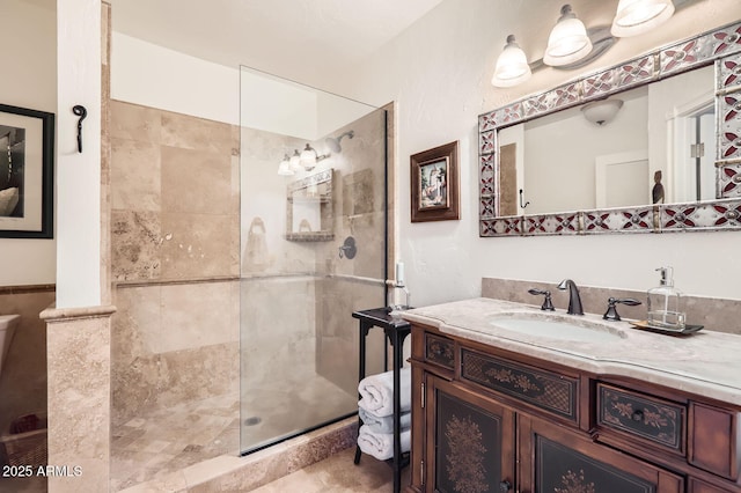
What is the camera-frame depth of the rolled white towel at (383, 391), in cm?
168.8
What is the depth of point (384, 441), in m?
1.68
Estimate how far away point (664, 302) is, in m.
1.07
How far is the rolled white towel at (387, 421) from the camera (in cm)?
170.1
